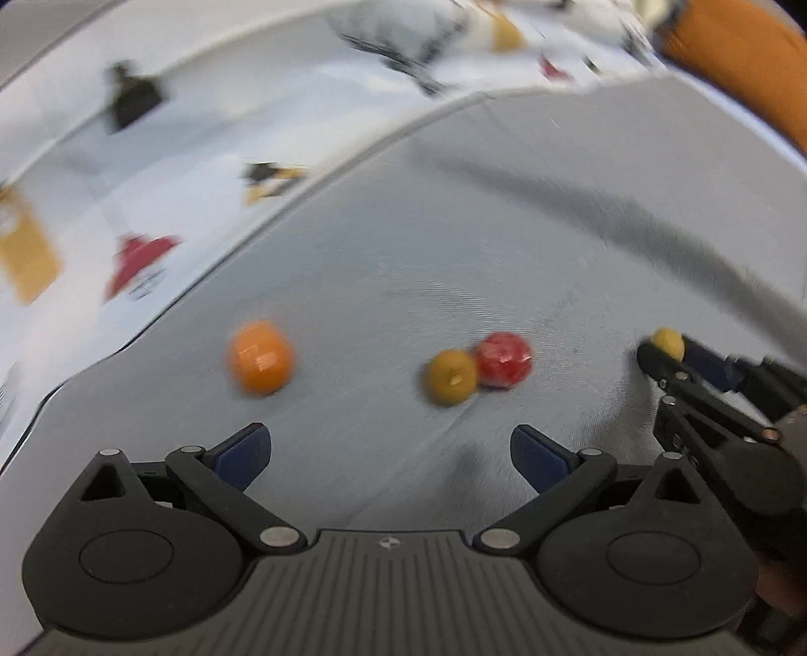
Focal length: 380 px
Question: Horizontal direction for moving the small yellow fruit at (451,376) to the orange fruit at (260,357)? (left/right)
Answer: left

Question: Is the small yellow fruit at (451,376) less than 4 centimeters wide? (Y/N)
Answer: Y

Question: From the viewpoint of the camera, is the red fruit at (503,360) to the right or left of the orange fruit at (260,357)?
Answer: right

